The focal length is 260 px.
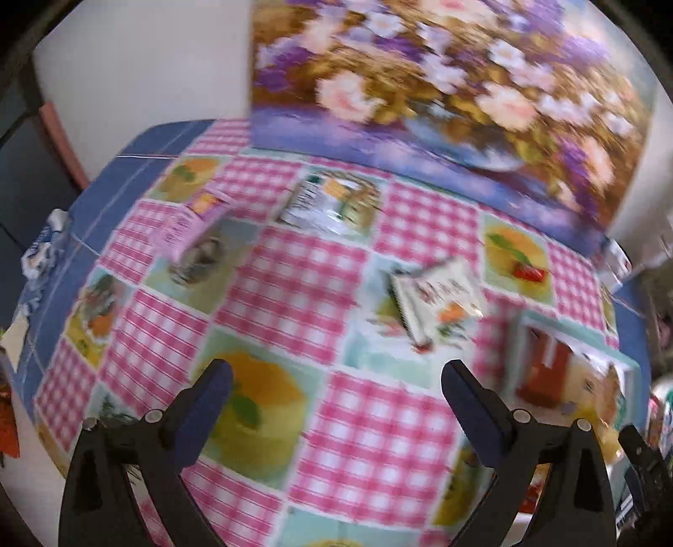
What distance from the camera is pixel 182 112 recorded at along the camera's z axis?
17.03 inches

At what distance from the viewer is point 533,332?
0.689 ft

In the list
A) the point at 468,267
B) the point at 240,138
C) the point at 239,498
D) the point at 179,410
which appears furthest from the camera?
the point at 240,138

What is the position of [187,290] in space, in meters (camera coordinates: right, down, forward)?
(-0.160, 0.002, 0.246)

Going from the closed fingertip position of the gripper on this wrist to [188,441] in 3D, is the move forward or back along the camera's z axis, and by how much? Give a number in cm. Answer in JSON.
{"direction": "back", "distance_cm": 6.9}

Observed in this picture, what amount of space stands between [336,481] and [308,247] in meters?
0.23

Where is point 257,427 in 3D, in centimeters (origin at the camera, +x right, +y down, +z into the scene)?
(-6.6, 11.7, 18.8)

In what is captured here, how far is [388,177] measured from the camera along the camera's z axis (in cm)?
32.4

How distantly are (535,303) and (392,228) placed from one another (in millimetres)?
198

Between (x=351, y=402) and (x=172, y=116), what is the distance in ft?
2.37

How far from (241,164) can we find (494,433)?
16.28 inches

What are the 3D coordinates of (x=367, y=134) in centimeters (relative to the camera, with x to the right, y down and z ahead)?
(4.3, -20.5, 29.9)

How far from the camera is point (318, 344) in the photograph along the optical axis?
22.3cm

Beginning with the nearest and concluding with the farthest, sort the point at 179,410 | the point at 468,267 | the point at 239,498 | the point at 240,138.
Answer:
the point at 179,410
the point at 239,498
the point at 468,267
the point at 240,138

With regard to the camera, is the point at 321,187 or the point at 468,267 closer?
the point at 468,267

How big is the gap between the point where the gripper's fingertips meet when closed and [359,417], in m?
0.10

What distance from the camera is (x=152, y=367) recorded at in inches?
8.09

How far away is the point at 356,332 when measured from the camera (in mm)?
228

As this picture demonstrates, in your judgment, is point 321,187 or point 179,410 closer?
point 179,410

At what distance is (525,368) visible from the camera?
193 mm

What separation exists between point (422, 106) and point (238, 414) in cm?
38.7

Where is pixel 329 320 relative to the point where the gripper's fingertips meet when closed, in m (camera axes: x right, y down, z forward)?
(-0.005, -0.005, 0.102)

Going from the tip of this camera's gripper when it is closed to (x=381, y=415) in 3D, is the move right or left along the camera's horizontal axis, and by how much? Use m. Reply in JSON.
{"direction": "right", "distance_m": 0.039}

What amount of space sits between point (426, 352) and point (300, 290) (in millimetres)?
131

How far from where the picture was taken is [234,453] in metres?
0.17

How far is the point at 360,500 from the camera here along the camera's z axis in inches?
6.26

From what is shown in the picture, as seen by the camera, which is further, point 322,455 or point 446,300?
point 446,300
